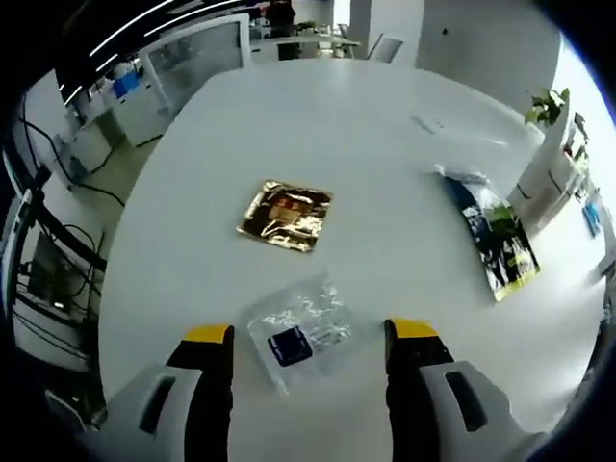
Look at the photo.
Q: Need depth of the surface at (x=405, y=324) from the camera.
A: 8.5 centimetres
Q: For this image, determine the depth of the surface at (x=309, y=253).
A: 14.7 centimetres
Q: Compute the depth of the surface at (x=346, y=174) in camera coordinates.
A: 19.1 centimetres
